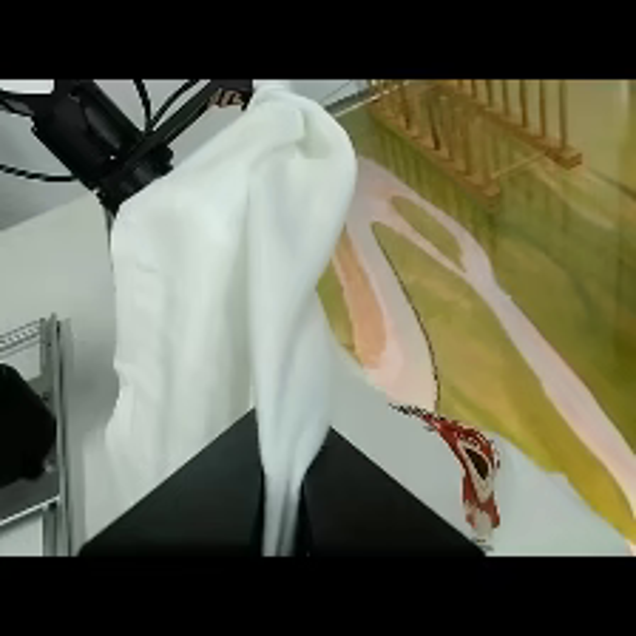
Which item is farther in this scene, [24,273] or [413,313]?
[24,273]

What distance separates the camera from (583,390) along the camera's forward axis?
54.6 centimetres

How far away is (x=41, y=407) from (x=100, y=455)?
0.08 metres

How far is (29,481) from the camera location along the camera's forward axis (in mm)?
649

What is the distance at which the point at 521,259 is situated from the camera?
27.41 inches

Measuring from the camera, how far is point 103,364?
773 millimetres

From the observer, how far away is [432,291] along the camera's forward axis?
699mm

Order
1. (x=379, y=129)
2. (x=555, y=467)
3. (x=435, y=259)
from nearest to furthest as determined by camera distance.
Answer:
(x=555, y=467), (x=435, y=259), (x=379, y=129)

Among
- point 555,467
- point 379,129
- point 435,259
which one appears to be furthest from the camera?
point 379,129

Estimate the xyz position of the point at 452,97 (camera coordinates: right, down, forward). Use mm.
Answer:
(277, -401, 1024)

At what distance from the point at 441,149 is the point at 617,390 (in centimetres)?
50.3

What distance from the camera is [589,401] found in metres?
0.54

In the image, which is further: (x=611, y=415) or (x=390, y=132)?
(x=390, y=132)

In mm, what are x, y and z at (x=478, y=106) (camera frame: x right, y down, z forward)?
(304, -371, 981)

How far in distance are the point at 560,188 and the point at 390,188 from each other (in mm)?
215

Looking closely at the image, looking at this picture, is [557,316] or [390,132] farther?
[390,132]

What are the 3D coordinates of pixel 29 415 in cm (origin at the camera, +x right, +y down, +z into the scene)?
(-24.6, 6.3, 65.1)

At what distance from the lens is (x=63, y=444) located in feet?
2.23

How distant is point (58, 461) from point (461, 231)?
51.7 centimetres

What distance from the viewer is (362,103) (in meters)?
1.11

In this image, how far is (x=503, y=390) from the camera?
57.0 cm

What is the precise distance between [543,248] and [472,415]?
0.25m

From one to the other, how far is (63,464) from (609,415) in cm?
50.4
